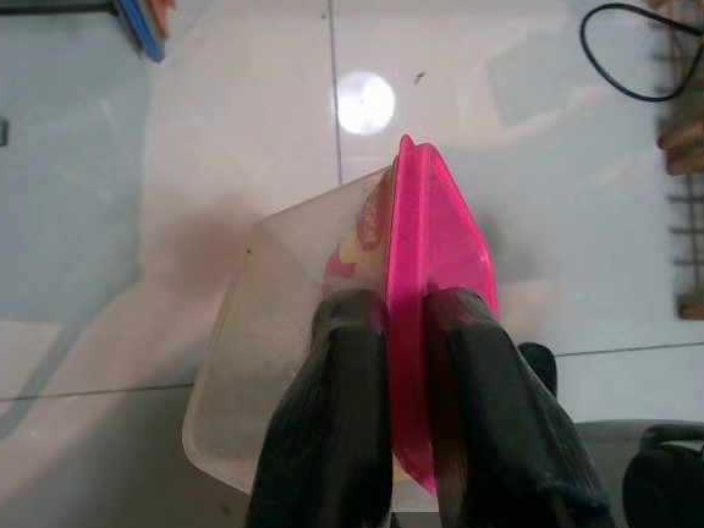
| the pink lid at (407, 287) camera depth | 3.7 inches. |
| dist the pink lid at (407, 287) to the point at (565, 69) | 28.0 inches. |
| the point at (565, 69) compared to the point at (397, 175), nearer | The point at (397, 175). |
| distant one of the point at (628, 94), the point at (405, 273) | The point at (628, 94). |
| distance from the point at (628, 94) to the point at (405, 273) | 29.4 inches. |
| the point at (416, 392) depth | 3.3 inches. |
